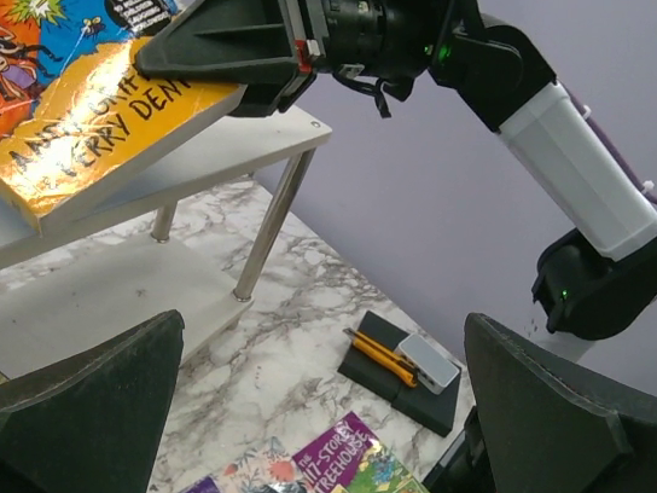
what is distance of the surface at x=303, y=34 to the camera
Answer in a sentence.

It's about 0.270 m away.

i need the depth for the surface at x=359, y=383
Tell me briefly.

0.751 m, roughly.

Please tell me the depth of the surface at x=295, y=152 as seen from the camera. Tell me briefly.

0.504 m or so.

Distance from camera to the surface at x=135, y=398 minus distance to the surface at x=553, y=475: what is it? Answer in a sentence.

Depth difference is 0.030 m.

